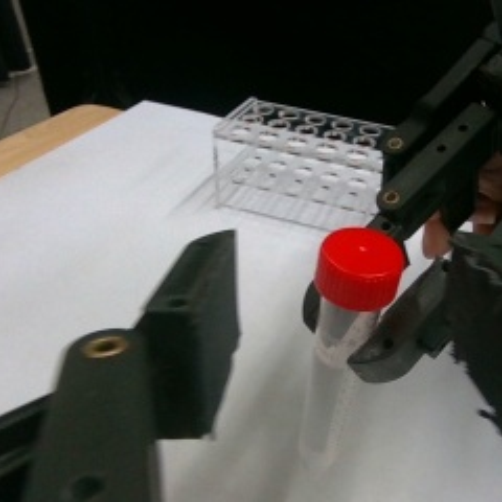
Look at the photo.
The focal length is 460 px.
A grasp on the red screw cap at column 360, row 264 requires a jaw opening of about 2.0 centimeters.
